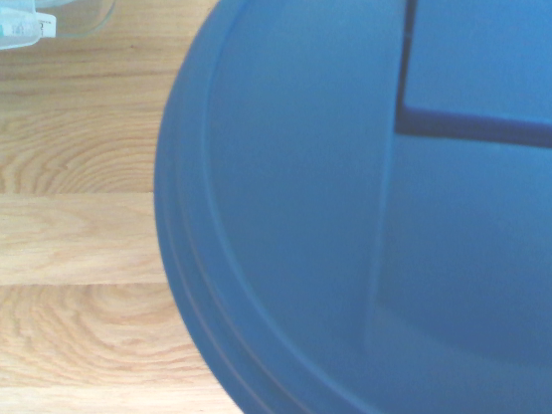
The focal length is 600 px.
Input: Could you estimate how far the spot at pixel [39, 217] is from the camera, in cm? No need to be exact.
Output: In this image, the depth of the spot at pixel [39, 217] is roughly 33cm.
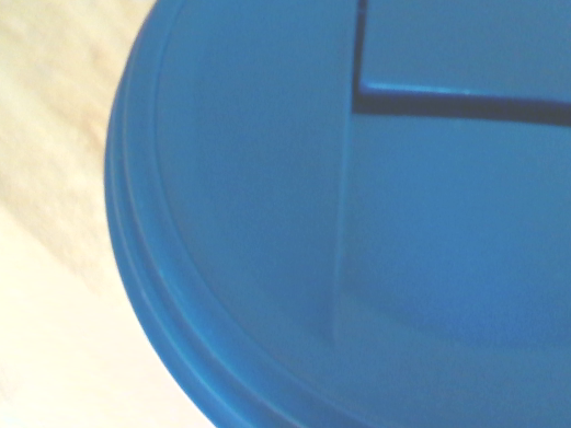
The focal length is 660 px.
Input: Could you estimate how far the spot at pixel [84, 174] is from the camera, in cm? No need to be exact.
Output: In this image, the depth of the spot at pixel [84, 174] is roughly 38cm.
